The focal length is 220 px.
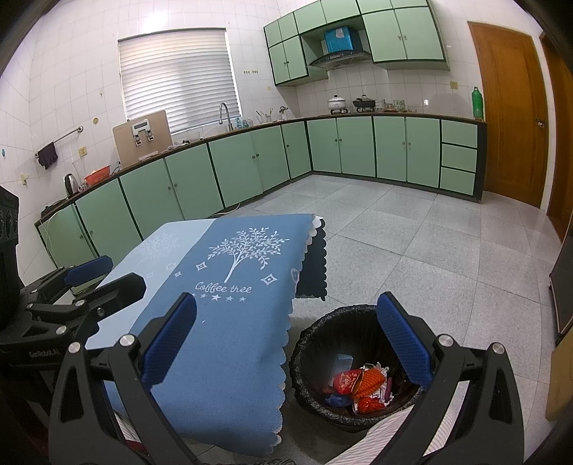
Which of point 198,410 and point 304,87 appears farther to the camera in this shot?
point 304,87

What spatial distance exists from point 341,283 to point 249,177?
1553 mm

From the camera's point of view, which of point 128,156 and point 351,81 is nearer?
point 128,156

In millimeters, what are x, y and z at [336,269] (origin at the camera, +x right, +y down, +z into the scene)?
(261, 191, 1156)

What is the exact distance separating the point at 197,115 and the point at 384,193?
2.169 meters

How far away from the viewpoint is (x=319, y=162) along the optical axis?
2684mm

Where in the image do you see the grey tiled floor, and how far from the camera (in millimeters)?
(411, 250), 1150 millimeters

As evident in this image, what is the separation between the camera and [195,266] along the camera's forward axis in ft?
1.622

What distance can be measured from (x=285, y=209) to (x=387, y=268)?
1131 millimetres

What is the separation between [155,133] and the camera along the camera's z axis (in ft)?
5.193

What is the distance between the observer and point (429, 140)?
1.568 meters

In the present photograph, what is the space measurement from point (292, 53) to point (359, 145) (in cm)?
154.8

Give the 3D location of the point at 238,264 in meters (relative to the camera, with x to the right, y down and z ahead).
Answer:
(-0.109, 0.067, 0.477)

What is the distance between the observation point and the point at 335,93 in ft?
8.145

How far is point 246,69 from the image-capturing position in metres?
2.247

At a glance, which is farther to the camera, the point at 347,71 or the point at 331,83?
the point at 331,83

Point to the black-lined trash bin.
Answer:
(311, 343)

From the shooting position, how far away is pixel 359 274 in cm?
108.1

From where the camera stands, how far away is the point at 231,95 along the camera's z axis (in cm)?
226.5
